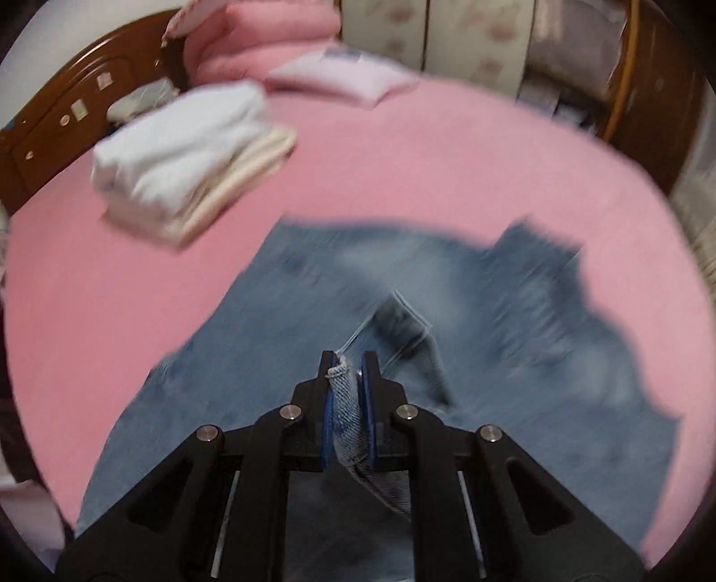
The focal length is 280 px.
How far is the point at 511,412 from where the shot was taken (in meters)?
0.20

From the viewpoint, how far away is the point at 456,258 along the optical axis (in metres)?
0.29

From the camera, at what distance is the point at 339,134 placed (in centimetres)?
54.4

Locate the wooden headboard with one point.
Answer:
(67, 112)

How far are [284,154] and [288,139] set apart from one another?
0.111ft

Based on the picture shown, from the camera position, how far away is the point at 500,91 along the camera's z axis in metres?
1.56

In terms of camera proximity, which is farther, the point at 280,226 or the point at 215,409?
the point at 280,226

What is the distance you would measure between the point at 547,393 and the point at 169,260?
1.510ft

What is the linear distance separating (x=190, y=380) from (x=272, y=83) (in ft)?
3.65

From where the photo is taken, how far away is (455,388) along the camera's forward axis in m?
0.21

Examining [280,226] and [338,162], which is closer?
[280,226]

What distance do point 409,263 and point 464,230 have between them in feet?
0.41

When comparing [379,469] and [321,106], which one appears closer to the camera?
[379,469]

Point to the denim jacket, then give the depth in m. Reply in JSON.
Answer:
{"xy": [514, 340], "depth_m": 0.235}

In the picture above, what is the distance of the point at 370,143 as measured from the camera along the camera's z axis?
0.51 metres

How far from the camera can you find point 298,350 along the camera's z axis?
0.753 feet

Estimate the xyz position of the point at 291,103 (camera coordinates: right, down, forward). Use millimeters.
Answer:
(-203, -590, 724)

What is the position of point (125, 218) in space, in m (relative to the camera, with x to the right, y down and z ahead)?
(-0.391, -0.119, 0.340)

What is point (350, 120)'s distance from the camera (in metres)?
0.61
